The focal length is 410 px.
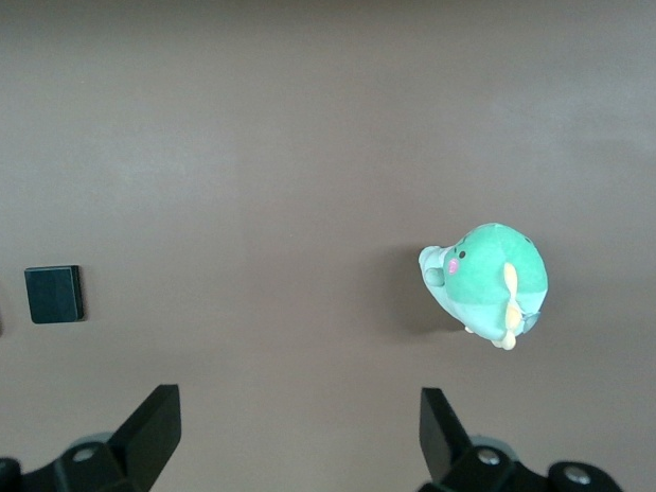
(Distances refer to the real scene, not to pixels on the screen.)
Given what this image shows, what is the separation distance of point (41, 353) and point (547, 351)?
76.5 centimetres

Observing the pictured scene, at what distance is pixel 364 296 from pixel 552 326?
276 mm

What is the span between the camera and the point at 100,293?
61.8 cm

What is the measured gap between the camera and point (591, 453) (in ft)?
1.982

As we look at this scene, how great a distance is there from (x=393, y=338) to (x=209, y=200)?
1.100 feet

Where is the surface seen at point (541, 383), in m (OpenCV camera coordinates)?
(0.314, 0.202, 0.597)

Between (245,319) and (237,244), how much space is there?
0.113 meters

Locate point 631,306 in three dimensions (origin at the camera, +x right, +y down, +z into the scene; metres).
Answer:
(0.434, 0.087, 0.577)

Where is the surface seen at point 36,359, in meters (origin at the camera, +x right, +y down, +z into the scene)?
(-0.453, 0.177, 0.634)

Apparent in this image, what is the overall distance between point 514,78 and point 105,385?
75.0cm

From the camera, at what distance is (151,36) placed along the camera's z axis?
1.880 ft

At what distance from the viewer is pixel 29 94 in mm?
591

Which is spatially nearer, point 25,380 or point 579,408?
point 579,408

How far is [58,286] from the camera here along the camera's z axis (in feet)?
1.982

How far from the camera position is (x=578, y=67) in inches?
21.56

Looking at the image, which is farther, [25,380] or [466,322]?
[25,380]

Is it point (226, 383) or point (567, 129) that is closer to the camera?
point (567, 129)

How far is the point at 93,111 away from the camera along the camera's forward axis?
58.9cm

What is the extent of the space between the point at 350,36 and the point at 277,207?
0.255 metres

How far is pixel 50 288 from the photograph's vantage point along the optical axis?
60.5 centimetres

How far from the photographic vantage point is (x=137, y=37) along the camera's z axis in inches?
22.61

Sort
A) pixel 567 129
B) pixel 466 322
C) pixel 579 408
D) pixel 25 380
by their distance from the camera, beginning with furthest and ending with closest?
pixel 25 380
pixel 579 408
pixel 567 129
pixel 466 322

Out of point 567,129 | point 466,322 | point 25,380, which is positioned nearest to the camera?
point 466,322
